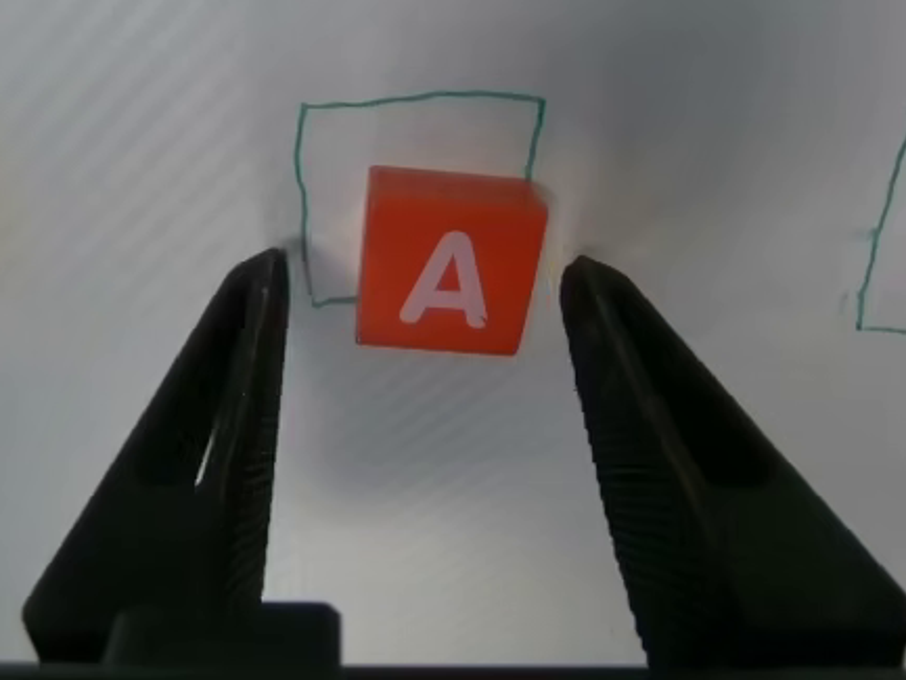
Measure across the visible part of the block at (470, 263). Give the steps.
Real span ≈ 2.7 cm
Edges: (363, 254), (534, 269)
Span in the image = √((534 - 363)² + (269 - 254)²) = 172 px
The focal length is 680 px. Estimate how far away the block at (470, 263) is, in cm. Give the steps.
Distance = focal length × real span / span in the image = 680 × 2.7 / 172 = 10.7 cm
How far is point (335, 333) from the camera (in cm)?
13.4
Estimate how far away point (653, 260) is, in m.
0.127
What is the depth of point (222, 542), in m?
0.072
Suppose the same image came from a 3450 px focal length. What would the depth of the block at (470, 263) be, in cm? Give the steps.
Distance = focal length × real span / span in the image = 3450 × 2.7 / 172 = 54.2 cm
